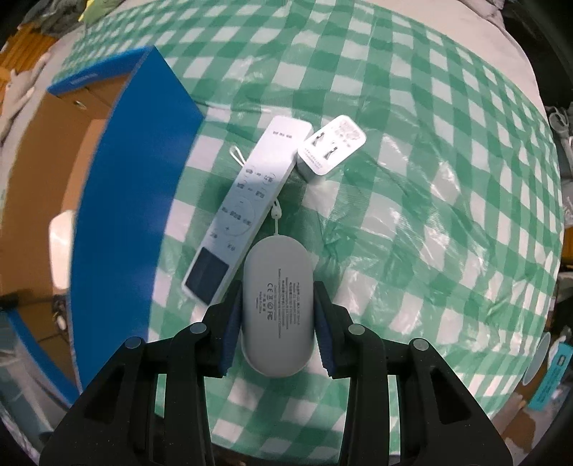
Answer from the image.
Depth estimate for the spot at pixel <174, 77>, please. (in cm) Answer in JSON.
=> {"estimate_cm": 13.1}
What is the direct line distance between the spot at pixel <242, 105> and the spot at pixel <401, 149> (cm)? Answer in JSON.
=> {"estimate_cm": 15.6}
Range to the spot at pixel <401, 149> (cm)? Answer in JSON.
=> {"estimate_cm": 16.8}
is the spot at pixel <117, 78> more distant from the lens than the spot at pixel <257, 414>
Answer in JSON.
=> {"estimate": false}
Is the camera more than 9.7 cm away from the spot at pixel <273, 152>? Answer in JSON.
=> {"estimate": true}
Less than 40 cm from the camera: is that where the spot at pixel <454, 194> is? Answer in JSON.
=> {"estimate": true}
